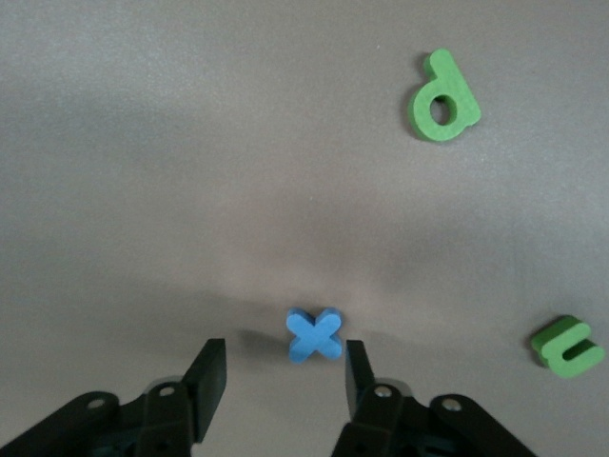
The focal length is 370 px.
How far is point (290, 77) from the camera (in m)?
0.147
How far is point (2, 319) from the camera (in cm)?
16.6
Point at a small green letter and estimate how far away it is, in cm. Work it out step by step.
Pixel: (447, 88)
Opposite edges: (408, 113), (466, 83)
Size in pixels = sqrt((466 - 408)^2 + (113 - 83)^2) = 65 px
Actual size ≈ 2.4 cm
Depth = focal length * actual size / size in pixels = 370 * 2.4 / 65 = 13.7 cm
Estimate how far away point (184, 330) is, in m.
0.169
